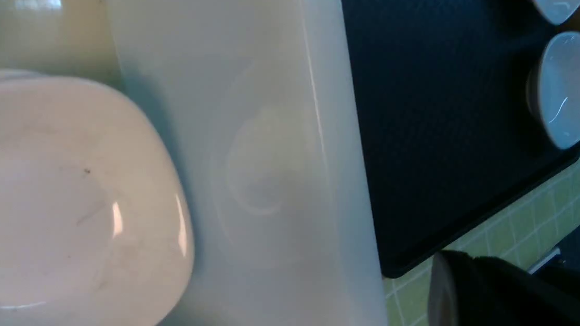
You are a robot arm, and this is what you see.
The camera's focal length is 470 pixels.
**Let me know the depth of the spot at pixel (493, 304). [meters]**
0.089 m

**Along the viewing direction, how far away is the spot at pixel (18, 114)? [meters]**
0.190 m

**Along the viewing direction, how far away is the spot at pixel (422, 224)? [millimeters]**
419 mm

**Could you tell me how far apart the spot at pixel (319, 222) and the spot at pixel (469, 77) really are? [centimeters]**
34.7 cm

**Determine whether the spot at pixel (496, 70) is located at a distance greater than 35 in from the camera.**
no

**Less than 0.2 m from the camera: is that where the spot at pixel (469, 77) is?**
no

